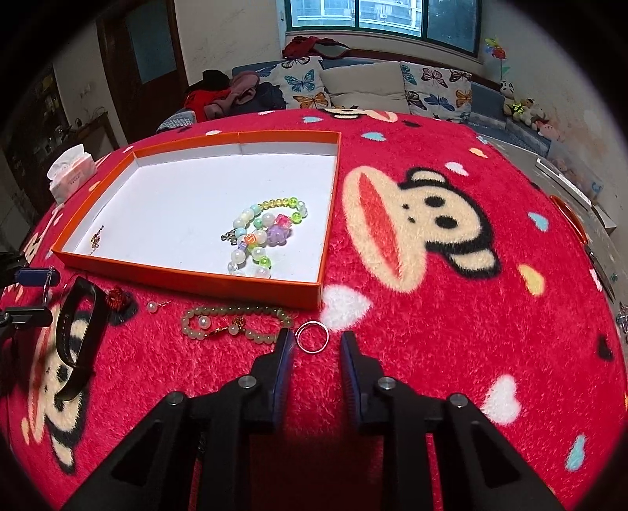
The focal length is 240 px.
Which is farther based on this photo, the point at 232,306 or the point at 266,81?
the point at 266,81

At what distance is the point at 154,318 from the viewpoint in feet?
0.387

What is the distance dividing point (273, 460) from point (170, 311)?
9.7 centimetres

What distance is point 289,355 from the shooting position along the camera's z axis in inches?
3.81

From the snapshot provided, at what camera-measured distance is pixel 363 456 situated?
0.076 metres

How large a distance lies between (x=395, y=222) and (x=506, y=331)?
0.329ft

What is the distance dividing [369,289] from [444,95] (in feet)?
5.111

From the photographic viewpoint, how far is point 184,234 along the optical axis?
153 mm

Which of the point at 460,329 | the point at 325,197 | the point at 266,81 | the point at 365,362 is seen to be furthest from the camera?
the point at 266,81

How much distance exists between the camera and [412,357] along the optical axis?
102 mm

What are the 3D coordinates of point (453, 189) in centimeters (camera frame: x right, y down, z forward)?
(11.9, -7.0, 17.3)

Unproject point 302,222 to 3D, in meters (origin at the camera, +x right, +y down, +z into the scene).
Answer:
(-0.008, -0.033, 0.155)

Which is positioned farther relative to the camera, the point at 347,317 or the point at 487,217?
the point at 487,217

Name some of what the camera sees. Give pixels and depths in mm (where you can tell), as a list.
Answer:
- small silver ring [312,336]
- tissue box [70,175]
- red charm [117,298]: 115 mm
- pearl stud [154,306]: 120 mm
- green bead bracelet [236,320]

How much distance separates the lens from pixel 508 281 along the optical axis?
4.64 inches

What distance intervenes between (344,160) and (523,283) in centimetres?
17.8

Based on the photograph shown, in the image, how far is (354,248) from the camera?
14.3cm

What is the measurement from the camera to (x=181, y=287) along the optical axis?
12.0 centimetres
